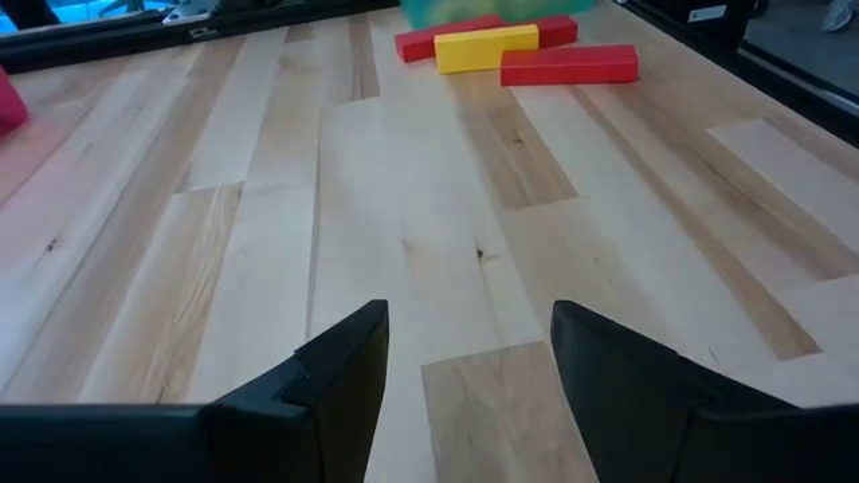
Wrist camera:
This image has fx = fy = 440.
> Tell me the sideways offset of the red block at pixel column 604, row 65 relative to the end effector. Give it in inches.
Lining my fingers up with the red block at pixel column 604, row 65 takes a sideways move of 4.0 in right.
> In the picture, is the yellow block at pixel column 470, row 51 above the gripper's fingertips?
Yes.
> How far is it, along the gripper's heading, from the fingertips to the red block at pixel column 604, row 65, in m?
Counting only the direction the gripper points, the red block at pixel column 604, row 65 is ahead of the jaw tips by 0.212 m.
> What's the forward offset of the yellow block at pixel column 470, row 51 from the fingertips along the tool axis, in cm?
Looking down the gripper's axis, the fingertips are behind the yellow block at pixel column 470, row 51 by 25.4 cm.
